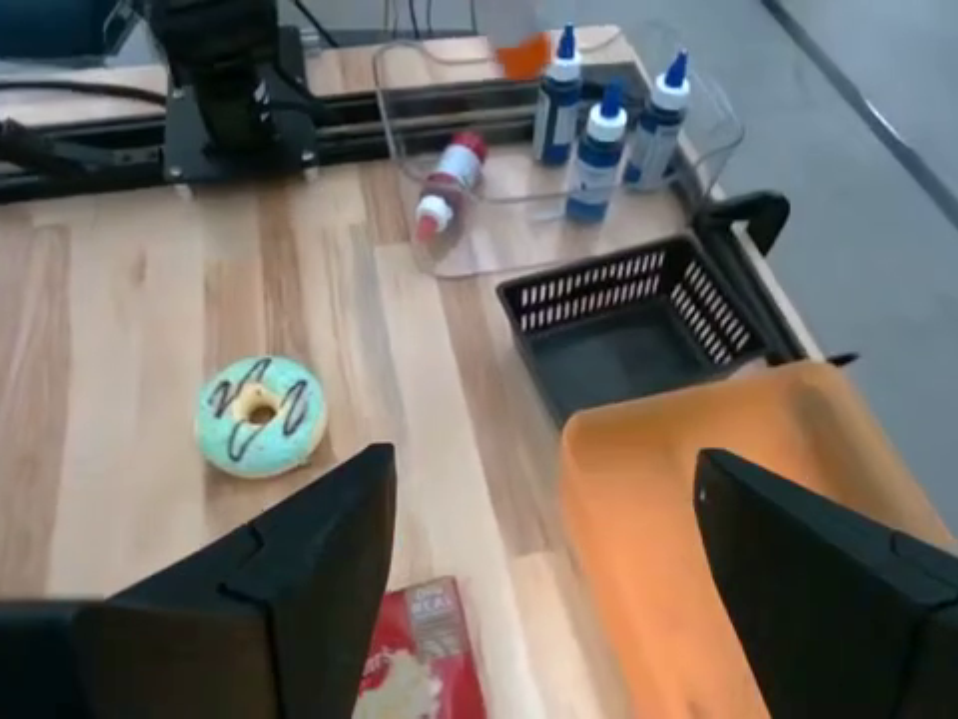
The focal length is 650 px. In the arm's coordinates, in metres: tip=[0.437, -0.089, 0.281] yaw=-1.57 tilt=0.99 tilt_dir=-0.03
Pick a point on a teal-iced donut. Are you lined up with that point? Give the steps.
Teal-iced donut: at (262, 410)
Going straight down, the gripper lands at: (478, 717)
Gap right in the picture ≈ -0.143 m
Gap up in the picture ≈ 0.173 m
Picture right, in the arm's axes = (cos(yaw), sin(yaw)) = (cos(-1.57), sin(-1.57)) = (0.001, -1.000)
Picture up, in the arm's axes = (-sin(yaw), cos(yaw)) = (1.000, 0.001)
Move = gap right × picture right + gap up × picture up = -0.143 × (0.001, -1.000) + 0.173 × (1.000, 0.001) = (0.173, 0.143) m
New position = tip + move = (0.437, -0.089) + (0.173, 0.143) = (0.610, 0.054) m
Distance to move = √(0.173² + 0.143²) = 0.224 m
Lined up (within 0.02 m)? 0.224 ≥ 0.02, so no
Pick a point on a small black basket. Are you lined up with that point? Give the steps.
Small black basket: at (631, 322)
Going straight down, the gripper lands at: (478, 717)
Gap right in the picture ≈ 0.115 m
Gap up in the picture ≈ 0.268 m
Picture right, in the arm's axes = (cos(yaw), sin(yaw)) = (cos(-1.57), sin(-1.57)) = (0.001, -1.000)
Picture up, in the arm's axes = (-sin(yaw), cos(yaw)) = (1.000, 0.001)
Move = gap right × picture right + gap up × picture up = 0.115 × (0.001, -1.000) + 0.268 × (1.000, 0.001) = (0.268, -0.115) m
New position = tip + move = (0.437, -0.089) + (0.268, -0.115) = (0.705, -0.204) m
Distance to move = √(0.268² + (-0.115)²) = 0.292 m
Lined up (within 0.02 m)? 0.292 ≥ 0.02, so no
